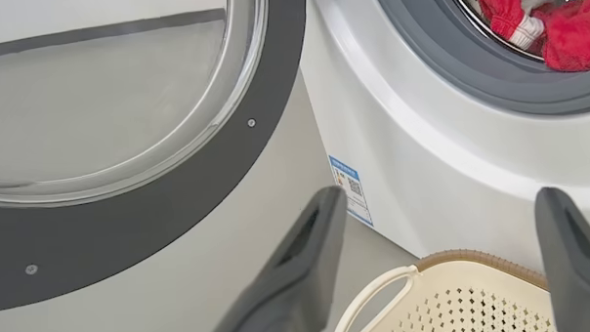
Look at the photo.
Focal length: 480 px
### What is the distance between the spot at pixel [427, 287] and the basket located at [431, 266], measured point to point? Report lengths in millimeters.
It's about 25 millimeters.

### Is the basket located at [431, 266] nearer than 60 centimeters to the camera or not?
Yes.

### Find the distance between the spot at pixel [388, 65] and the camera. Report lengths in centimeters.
Depth: 48.9 centimeters.

